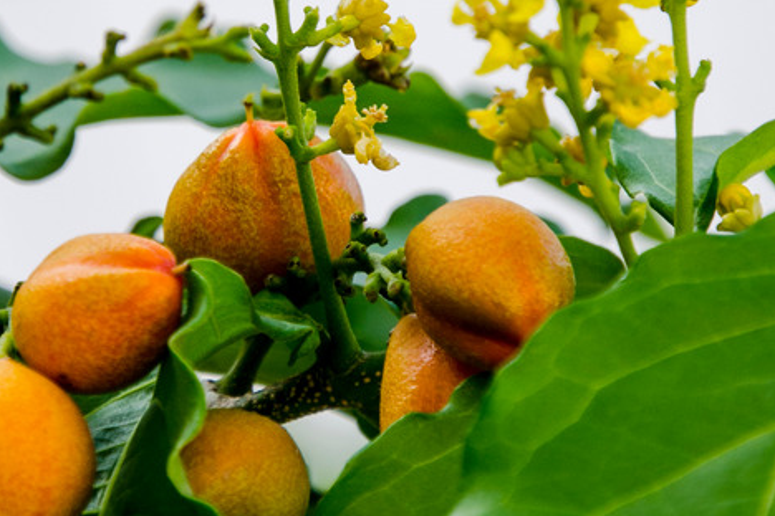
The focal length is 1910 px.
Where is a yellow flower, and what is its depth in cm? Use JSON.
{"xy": [500, 15], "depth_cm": 20.0}
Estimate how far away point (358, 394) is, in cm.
24.4
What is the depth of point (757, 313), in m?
0.196
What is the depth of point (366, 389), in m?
0.243
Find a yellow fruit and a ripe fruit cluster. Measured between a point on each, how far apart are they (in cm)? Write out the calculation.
Yellow fruit: pixel (14, 463), depth ~ 21.0 cm
Ripe fruit cluster: pixel (471, 300), depth ~ 20.9 cm
Gap in the image plane ~ 5.3 cm
Depth gap = 21.0 - 20.9 = 0.1 cm
Distance = sqrt(gap in the image plane**2 + depth gap**2) = sqrt(5.3**2 + 0.1**2) = 5.3 cm
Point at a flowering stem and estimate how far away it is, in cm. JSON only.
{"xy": [681, 66], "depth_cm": 21.6}
